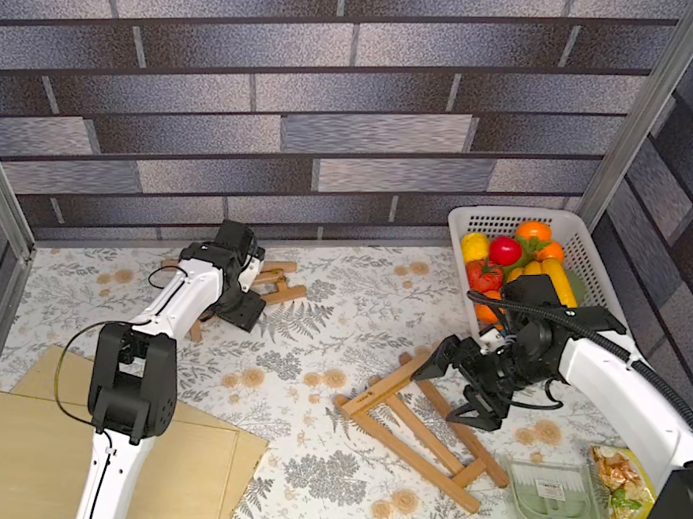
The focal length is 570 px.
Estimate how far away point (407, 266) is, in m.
1.201
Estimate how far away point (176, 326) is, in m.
0.705
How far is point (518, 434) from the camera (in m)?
0.959
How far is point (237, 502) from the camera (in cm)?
88.2
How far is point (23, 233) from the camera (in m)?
1.224
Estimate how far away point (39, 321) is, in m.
1.109
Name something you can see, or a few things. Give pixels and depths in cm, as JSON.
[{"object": "red toy apple", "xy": [505, 251], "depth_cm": 109.0}, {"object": "yellow toy lemon", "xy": [474, 248], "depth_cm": 114.0}]
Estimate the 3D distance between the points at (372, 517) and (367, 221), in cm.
62.6
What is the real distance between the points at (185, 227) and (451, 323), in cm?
58.9
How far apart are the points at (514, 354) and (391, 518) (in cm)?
33.0
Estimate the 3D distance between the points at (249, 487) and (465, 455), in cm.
35.6
